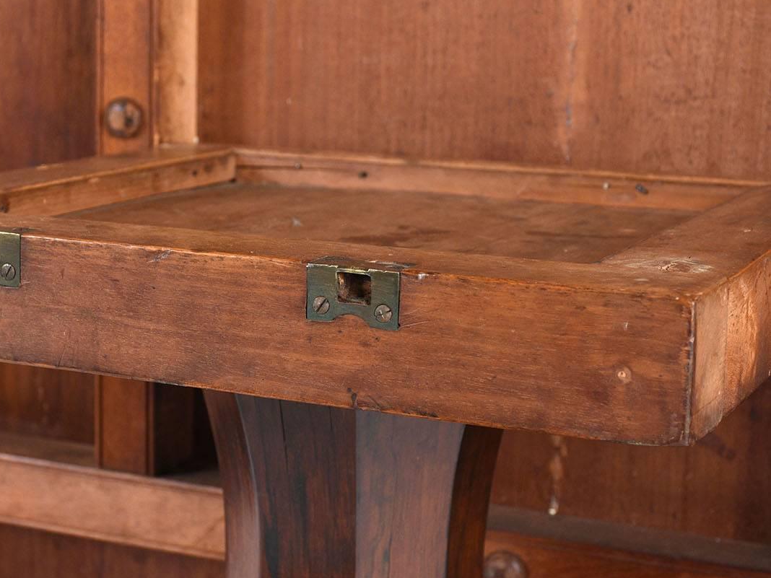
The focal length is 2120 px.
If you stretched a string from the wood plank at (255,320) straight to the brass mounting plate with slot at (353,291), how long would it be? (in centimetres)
roughly 4.8 centimetres
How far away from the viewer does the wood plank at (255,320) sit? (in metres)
roughly 0.964 metres
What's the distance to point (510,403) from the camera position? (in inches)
roughly 36.2 inches
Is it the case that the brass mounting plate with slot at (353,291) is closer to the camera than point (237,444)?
yes
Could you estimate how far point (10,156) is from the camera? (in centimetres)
roughly 150.5 centimetres
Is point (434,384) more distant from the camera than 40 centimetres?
yes
